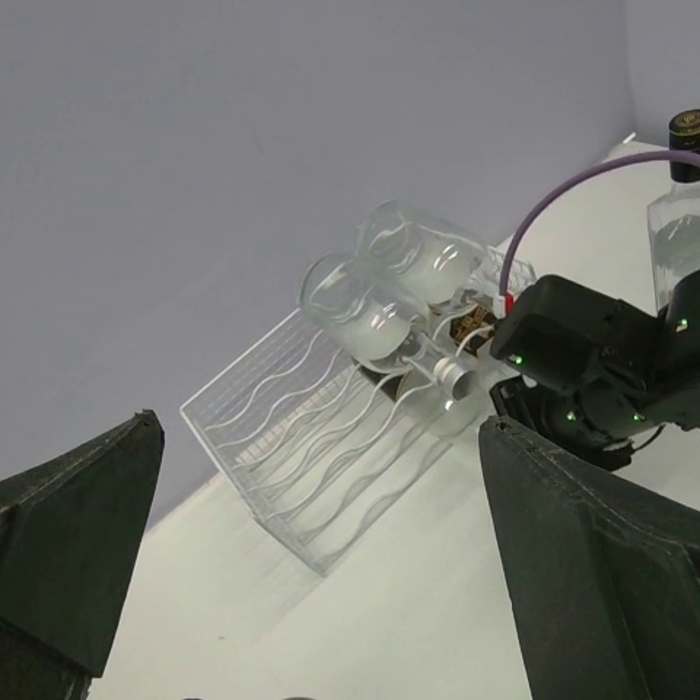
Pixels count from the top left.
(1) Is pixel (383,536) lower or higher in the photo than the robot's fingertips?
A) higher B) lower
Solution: B
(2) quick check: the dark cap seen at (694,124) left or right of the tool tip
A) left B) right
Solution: B
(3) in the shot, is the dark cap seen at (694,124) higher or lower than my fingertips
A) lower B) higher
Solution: B
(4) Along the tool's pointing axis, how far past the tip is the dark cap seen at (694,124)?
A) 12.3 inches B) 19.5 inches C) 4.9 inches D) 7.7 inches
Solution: A
